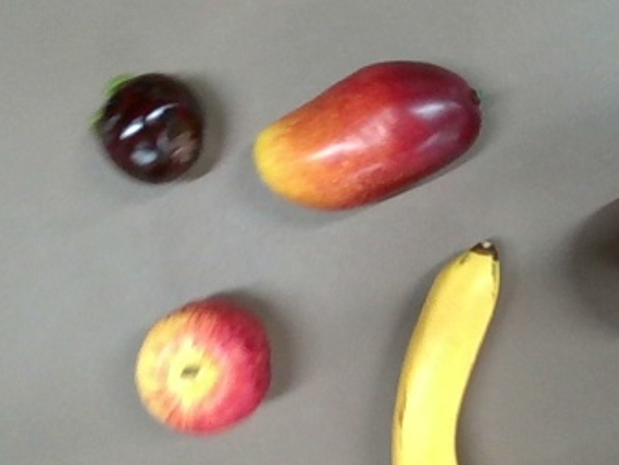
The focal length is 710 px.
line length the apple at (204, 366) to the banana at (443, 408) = 5 inches.
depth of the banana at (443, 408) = 15 inches.
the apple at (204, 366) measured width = 3 inches.
